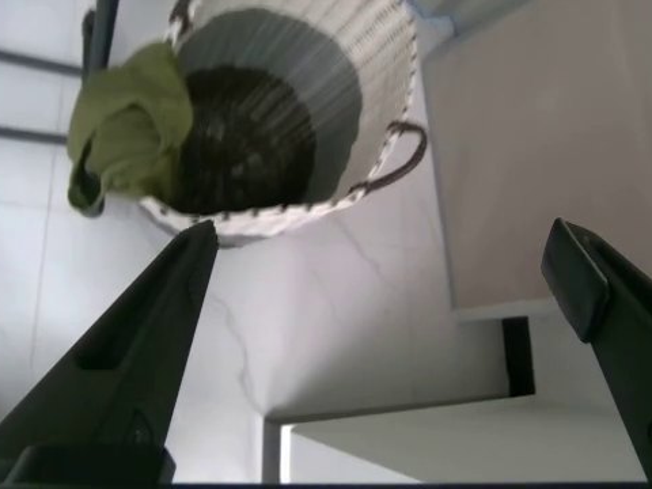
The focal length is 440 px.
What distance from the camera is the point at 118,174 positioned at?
454 mm

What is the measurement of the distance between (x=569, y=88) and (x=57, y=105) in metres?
1.10

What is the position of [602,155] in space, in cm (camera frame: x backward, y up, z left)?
(-93.9, 19.8, -61.5)

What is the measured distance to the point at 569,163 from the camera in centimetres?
100.1

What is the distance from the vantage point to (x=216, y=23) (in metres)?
0.68

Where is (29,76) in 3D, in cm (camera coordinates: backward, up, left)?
(-82.4, 30.9, 54.6)

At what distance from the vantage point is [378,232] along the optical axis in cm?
118.5

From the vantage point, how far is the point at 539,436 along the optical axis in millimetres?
760

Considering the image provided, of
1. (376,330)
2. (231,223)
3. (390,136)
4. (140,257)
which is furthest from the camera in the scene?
(376,330)

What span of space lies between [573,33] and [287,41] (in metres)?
0.69

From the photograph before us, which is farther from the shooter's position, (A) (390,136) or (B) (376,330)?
(B) (376,330)

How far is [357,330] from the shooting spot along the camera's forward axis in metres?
1.09

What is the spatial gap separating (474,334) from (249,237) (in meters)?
0.88

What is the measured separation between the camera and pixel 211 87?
89.0 centimetres

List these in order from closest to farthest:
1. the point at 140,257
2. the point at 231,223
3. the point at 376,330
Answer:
the point at 231,223
the point at 140,257
the point at 376,330

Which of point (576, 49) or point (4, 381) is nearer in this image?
point (4, 381)

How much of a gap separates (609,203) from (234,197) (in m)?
0.82

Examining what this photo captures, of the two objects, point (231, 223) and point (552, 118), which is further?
point (552, 118)

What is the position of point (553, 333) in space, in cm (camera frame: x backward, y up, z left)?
(-118.5, -24.8, -63.2)

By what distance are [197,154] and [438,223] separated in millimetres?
722

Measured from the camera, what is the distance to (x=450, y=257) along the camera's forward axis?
4.212 feet

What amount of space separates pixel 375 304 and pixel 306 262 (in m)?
0.22

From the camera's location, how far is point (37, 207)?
797 millimetres
